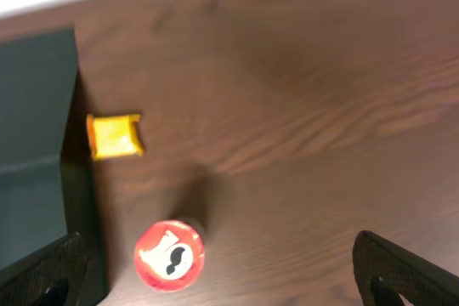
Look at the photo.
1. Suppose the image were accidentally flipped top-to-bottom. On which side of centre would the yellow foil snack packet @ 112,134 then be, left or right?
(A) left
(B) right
(A)
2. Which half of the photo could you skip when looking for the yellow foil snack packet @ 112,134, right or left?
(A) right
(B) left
(A)
